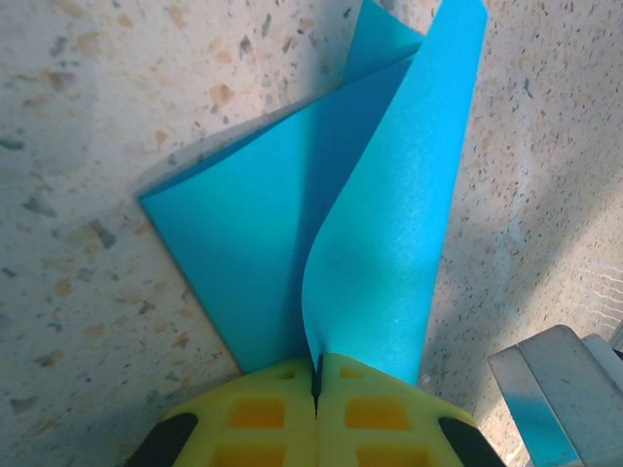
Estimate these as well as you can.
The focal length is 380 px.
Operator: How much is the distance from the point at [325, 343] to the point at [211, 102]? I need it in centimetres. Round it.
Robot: ~6 cm
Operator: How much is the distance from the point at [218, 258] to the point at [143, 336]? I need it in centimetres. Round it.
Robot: ~2 cm
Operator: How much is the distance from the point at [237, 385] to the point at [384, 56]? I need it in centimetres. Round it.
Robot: ~7 cm
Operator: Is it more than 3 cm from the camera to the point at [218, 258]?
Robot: Yep
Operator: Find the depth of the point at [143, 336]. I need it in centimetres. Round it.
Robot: ~6 cm
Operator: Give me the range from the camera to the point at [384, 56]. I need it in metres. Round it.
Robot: ~0.08 m
